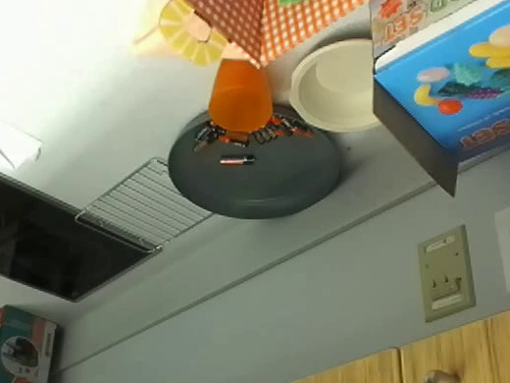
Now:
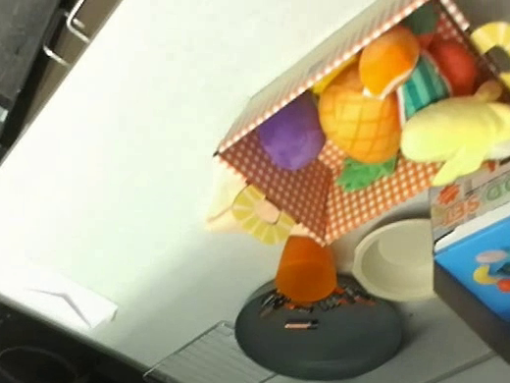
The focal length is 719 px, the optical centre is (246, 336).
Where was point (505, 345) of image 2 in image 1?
[443, 172]
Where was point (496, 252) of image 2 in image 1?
[438, 70]
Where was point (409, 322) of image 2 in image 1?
[347, 156]
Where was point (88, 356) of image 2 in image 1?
[15, 200]
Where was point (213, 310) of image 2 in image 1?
[144, 146]
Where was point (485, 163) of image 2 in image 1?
out of view
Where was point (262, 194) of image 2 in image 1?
[191, 8]
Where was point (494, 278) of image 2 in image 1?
[435, 99]
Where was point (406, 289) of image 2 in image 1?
[345, 118]
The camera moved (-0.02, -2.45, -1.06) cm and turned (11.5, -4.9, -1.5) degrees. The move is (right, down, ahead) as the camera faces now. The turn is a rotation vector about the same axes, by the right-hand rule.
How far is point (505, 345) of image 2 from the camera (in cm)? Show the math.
Same point in image 1: (443, 172)
Lens distortion: small
With the camera's turn undone = (443, 172) rotated by (-11.5, 4.9, 1.5) degrees = (508, 323)
Shift in y = 323 - 345 = -22 px
Pixels from centre = 323 - 336 = -13 px
Depth = (focal length * move down - pixels from centre * move ahead) / shift = (719 * (-2.45) - (-13) * (-1.06)) / (-22) = (-1761.55 - 13.78) / (-22) = -1775.33 / (-22) = 80.7 cm
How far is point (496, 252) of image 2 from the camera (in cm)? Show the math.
Same point in image 1: (438, 70)
Lens distortion: small
With the camera's turn undone = (438, 70) rotated by (-11.5, 4.9, 1.5) degrees = (499, 226)
Shift in y = 226 - 252 = -26 px
Pixels from centre = 226 - 336 = -110 px
Depth = (focal length * move down - pixels from centre * move ahead) / shift = (719 * (-2.45) - (-110) * (-1.06)) / (-26) = (-1761.55 - 116.6) / (-26) = -1878.15 / (-26) = 72.2 cm
